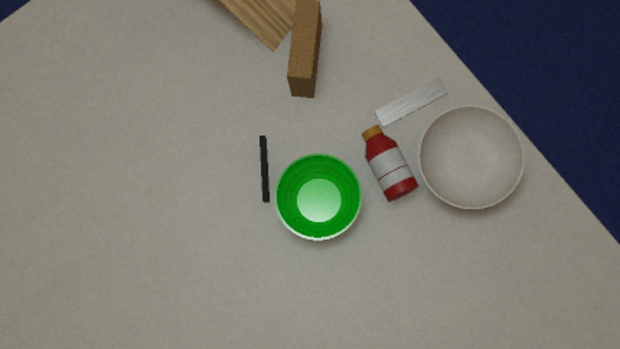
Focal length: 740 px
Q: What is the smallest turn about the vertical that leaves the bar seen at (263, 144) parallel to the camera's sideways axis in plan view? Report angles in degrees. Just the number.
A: 87
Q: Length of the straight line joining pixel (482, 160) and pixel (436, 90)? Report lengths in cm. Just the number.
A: 13.0
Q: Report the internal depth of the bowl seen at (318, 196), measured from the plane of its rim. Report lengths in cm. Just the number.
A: 3.2
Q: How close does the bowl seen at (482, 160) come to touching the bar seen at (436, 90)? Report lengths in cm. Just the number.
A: 4.3
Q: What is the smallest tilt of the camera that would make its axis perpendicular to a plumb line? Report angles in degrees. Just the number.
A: 78
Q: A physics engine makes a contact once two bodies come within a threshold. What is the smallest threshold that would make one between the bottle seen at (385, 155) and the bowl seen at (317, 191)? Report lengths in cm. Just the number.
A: 2.7
